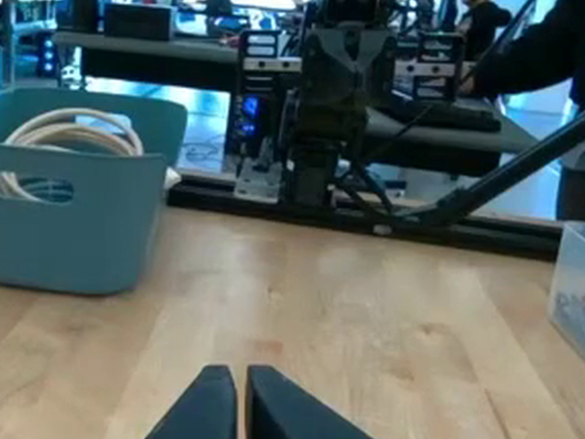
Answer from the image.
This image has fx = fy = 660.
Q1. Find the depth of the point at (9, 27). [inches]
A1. 180.6 inches

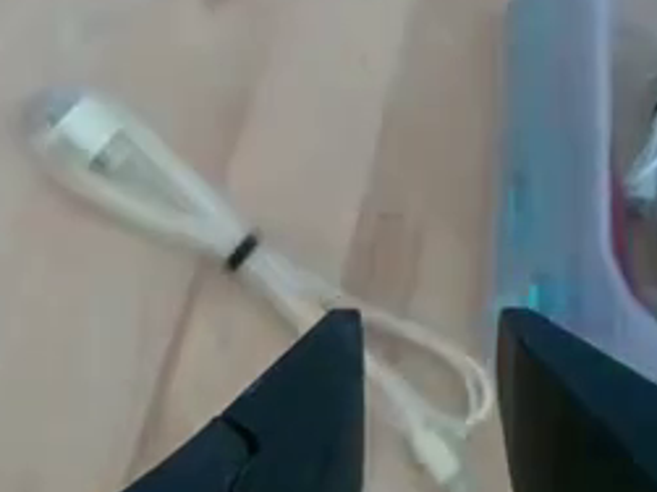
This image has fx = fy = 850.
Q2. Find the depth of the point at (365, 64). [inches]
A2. 12.7 inches

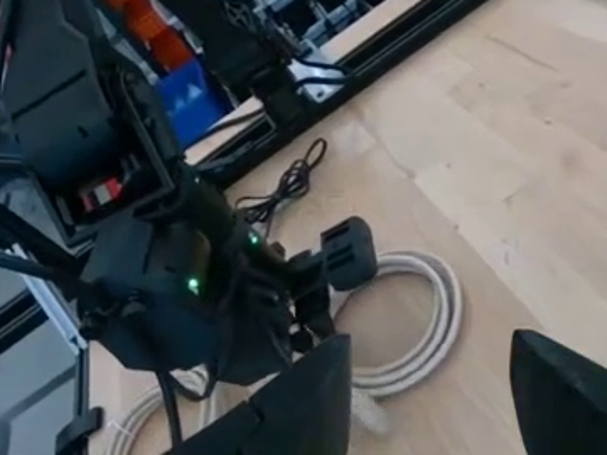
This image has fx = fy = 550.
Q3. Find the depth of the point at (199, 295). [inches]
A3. 12.2 inches

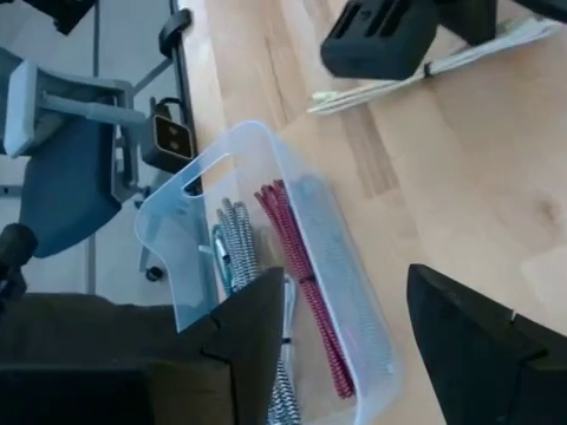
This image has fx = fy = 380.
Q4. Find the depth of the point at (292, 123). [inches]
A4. 13.4 inches

